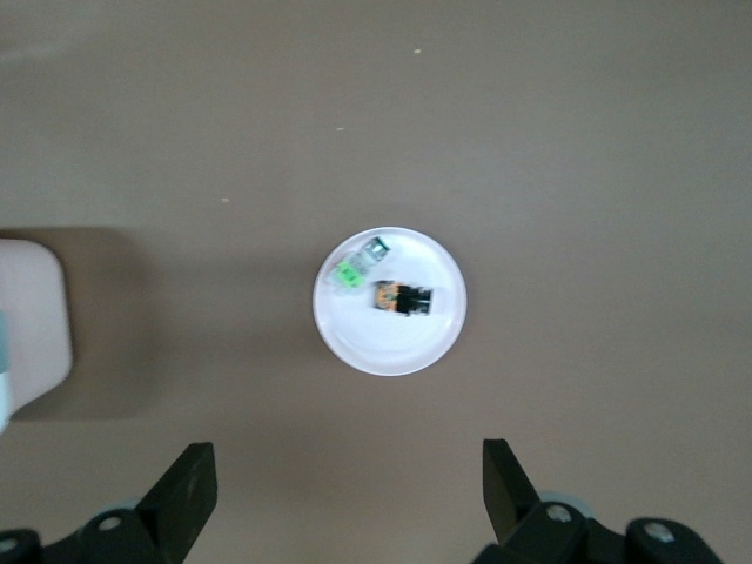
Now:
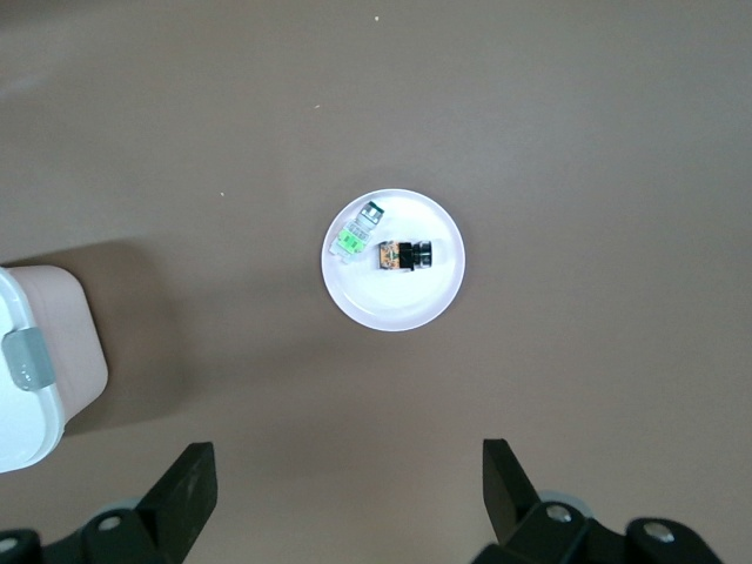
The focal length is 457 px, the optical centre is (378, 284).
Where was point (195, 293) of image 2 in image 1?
[178, 296]
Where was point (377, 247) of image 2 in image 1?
[376, 284]
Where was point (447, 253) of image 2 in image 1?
[446, 304]
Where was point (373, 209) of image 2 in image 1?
[378, 245]
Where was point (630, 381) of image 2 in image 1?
[612, 469]
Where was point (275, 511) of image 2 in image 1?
[219, 538]
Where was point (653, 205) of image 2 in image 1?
[668, 292]
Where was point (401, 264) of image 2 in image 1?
[397, 308]
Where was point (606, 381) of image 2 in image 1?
[588, 464]
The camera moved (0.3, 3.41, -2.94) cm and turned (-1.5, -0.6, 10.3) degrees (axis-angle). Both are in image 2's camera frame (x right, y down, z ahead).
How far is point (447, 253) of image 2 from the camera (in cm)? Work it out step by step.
Same point in image 1: (446, 304)
Lens distortion: small
Corrected for the turn = (446, 304) rotated by (1.5, 0.6, -10.3) degrees = (452, 279)
Shift in y = 279 − 253 = 26 px
Pixels from centre = 279 − 284 = -5 px
Depth = (focal length × move down − pixels from centre × move ahead) / shift = (457 × 3.41 − (-5) × (-2.94)) / 26 = (1558.37 − 14.7) / 26 = 1543.67 / 26 = 59.4 cm
